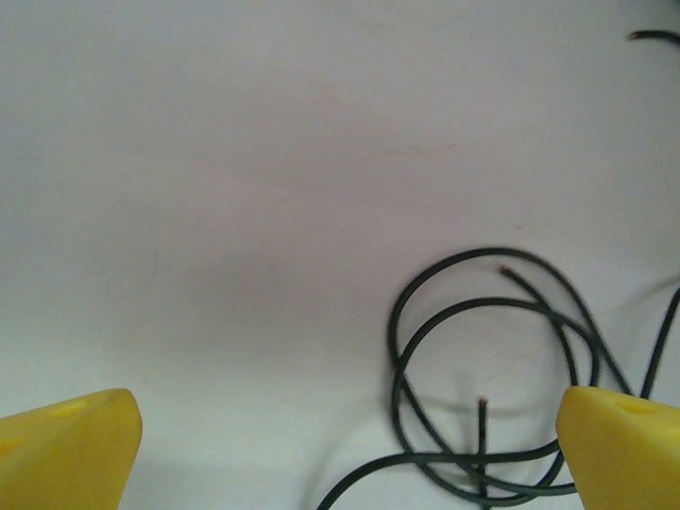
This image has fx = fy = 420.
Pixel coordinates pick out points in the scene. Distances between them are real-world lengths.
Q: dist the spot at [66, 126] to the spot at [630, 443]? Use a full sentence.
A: As the crow flies, the spot at [66, 126] to the spot at [630, 443] is 0.164 metres.
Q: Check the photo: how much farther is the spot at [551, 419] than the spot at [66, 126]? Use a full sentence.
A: The offset in depth of the spot at [551, 419] relative to the spot at [66, 126] is 0.035 metres.
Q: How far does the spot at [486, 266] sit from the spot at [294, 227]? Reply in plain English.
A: Straight-line distance, the spot at [294, 227] to the spot at [486, 266]: 0.075 metres.
